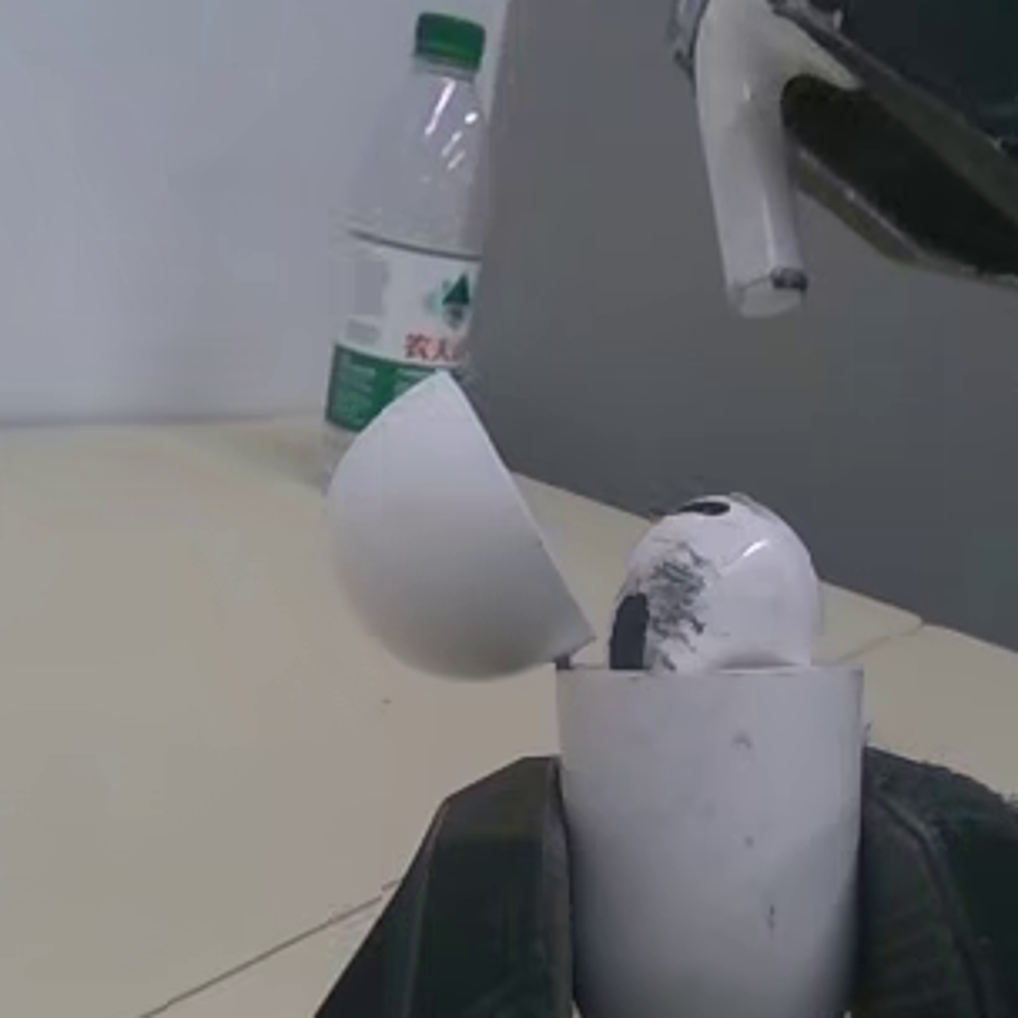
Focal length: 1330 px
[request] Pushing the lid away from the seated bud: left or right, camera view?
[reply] left
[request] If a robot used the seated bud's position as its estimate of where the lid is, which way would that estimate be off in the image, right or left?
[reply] right
